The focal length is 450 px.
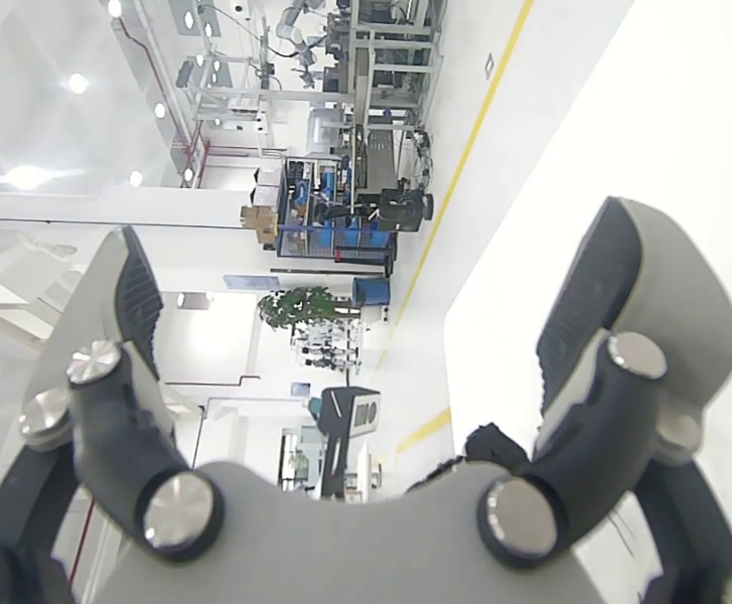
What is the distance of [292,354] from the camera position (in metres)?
7.40

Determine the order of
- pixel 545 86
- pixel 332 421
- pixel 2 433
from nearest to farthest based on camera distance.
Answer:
1. pixel 332 421
2. pixel 545 86
3. pixel 2 433

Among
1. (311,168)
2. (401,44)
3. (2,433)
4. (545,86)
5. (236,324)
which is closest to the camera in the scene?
(545,86)

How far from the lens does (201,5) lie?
602.0cm

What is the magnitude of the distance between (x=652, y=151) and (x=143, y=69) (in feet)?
25.84

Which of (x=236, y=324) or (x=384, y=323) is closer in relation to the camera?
(x=384, y=323)

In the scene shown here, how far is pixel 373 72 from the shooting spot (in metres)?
3.74

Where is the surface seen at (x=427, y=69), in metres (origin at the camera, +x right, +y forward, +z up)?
(0.533, 3.538, 2.009)

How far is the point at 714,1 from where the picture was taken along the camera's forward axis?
0.829 ft

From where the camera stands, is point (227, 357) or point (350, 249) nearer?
point (350, 249)

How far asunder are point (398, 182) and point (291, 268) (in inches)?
71.23

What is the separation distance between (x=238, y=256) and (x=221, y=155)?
88.18 inches

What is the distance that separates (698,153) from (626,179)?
7.3 centimetres

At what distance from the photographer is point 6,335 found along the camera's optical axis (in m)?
5.54

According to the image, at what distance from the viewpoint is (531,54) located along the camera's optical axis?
1977 millimetres

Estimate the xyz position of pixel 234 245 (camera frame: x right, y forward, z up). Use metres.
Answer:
(-1.645, 5.508, 0.748)

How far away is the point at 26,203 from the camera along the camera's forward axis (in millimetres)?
4933

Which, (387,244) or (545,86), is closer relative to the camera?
(545,86)

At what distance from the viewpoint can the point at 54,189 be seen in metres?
5.42

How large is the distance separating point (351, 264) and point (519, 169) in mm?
3677

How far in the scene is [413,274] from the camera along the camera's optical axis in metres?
4.75

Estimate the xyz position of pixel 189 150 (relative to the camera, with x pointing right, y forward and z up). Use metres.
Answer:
(-2.816, 6.679, 2.420)

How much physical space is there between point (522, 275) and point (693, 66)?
318 mm
